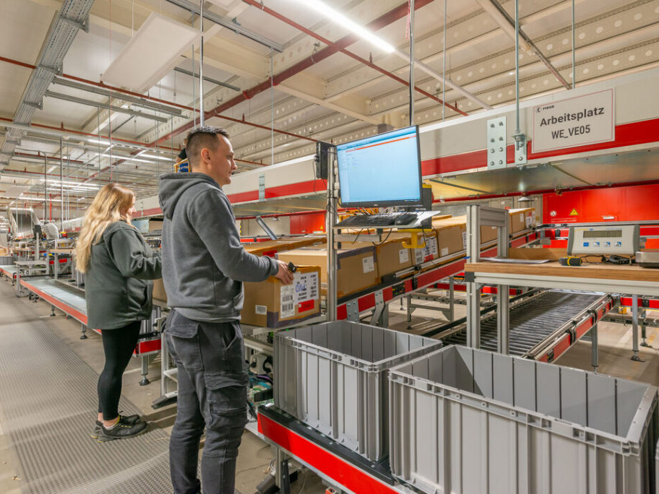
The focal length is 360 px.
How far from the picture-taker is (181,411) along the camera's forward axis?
166 cm

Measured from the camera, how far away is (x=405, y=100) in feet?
20.6

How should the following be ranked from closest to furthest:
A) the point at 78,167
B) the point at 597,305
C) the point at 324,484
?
the point at 324,484
the point at 597,305
the point at 78,167

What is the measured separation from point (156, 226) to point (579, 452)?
834 cm

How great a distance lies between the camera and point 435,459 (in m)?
1.15

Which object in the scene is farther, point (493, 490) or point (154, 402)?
point (154, 402)

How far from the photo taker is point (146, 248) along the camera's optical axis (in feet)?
8.01

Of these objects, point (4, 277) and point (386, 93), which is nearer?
point (386, 93)

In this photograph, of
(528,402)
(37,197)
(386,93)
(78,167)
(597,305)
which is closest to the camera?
(528,402)

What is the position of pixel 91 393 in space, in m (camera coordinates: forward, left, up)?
(3.29, 2.11, -1.30)

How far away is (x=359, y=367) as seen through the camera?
4.42 ft

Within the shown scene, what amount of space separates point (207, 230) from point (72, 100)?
6.03 meters

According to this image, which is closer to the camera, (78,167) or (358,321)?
(358,321)

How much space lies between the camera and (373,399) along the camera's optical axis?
1.34 metres

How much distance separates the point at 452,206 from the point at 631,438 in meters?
2.70

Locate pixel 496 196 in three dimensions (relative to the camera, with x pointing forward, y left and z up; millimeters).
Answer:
(3515, -1686, 512)

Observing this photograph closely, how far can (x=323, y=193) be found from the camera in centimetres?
297

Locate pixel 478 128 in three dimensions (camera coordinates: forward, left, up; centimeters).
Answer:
(187, -80, 63)

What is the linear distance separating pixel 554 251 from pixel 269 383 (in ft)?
6.03

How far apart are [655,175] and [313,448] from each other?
2548mm

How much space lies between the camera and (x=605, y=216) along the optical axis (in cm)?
744

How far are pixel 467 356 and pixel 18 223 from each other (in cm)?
1229

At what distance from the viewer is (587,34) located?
4284 mm
